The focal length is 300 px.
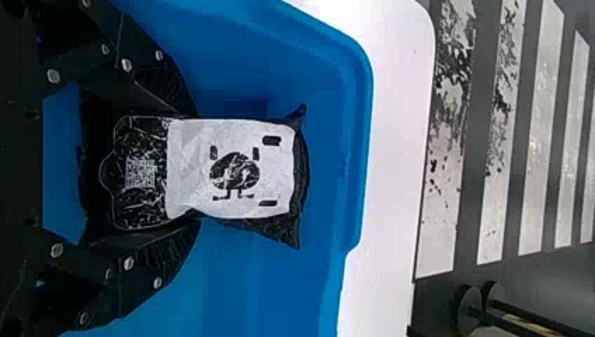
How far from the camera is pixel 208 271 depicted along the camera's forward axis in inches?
8.17

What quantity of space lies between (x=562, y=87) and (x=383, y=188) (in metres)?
3.71

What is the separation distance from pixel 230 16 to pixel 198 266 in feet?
0.51

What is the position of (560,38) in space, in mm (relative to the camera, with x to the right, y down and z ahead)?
(2470, -1213, 2831)

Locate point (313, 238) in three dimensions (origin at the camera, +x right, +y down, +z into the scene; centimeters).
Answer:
(1.0, 4.3, 18.4)

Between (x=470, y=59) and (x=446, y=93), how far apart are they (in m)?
0.35

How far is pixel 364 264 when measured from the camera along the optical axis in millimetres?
292

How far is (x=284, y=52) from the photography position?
0.545 feet

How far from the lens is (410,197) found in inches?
12.96

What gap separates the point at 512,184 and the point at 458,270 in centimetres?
95.0

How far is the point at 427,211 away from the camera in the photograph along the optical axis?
5.569 ft

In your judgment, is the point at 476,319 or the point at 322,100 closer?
the point at 322,100

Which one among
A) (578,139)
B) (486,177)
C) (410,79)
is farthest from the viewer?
(578,139)

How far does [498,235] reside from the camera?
2.27 meters

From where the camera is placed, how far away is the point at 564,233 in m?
3.25

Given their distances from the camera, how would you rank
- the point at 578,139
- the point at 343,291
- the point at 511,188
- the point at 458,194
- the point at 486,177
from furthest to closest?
the point at 578,139 > the point at 511,188 > the point at 486,177 > the point at 458,194 > the point at 343,291

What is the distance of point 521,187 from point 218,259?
9.676ft

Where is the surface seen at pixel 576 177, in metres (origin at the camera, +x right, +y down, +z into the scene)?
(3.121, 0.115, 3.375)

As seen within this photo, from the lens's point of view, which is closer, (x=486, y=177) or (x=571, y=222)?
(x=486, y=177)

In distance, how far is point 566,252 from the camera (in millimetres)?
3312

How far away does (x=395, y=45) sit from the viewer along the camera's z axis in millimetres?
303

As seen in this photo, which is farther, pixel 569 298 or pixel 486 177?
pixel 569 298

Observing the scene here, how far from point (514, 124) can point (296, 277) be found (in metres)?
2.75
